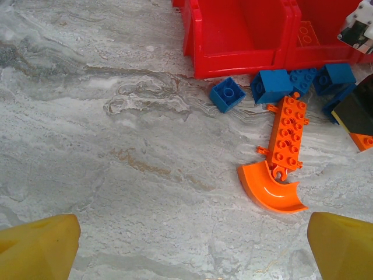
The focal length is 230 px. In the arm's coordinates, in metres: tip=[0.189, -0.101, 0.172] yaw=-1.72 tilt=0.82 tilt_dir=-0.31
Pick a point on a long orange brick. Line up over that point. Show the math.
Long orange brick: pixel (288, 134)
Where the gripper would land: (167, 226)
Error right in the picture ~ 0.144 m
Error up in the picture ~ 0.106 m
Picture right, in the arm's axes = (cos(yaw), sin(yaw)) = (cos(-1.72), sin(-1.72)) = (-0.149, -0.989)
Picture up, in the arm's axes = (-sin(yaw), cos(yaw)) = (0.989, -0.149)
Move = error right * picture right + error up * picture up = 0.144 * (-0.149, -0.989) + 0.106 * (0.989, -0.149) = (0.083, -0.158) m
Goal = tip + move = (0.189, -0.101) + (0.083, -0.158) = (0.272, -0.259) m
Distance to move = sqrt(0.083**2 + (-0.158)**2) = 0.178 m
Already lined up (within 0.02 m)? 0.178 >= 0.02, so no
